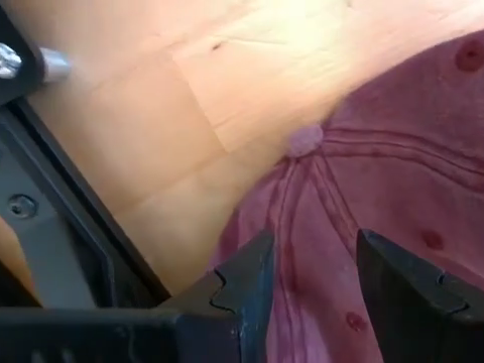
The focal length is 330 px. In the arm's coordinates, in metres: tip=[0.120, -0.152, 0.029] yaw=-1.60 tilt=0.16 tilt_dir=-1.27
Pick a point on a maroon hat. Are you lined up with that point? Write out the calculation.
Maroon hat: at (446, 151)
Where the gripper would land: (290, 212)
Error right in the image ~ 0.058 m
Error up in the image ~ 0.027 m
Image right, in the arm's axes = (cos(yaw), sin(yaw)) = (cos(-1.60), sin(-1.60)) = (-0.029, -1.000)
Image up, in the arm's axes = (-sin(yaw), cos(yaw)) = (1.000, -0.029)
Move = error right * image right + error up * image up = 0.058 * (-0.029, -1.000) + 0.027 * (1.000, -0.029) = (0.025, -0.059) m
New position = tip + move = (0.120, -0.152) + (0.025, -0.059) = (0.145, -0.211) m
Distance to move = sqrt(0.025**2 + (-0.059)**2) = 0.064 m
Lined up (within 0.02 m)? 0.064 >= 0.02, so no
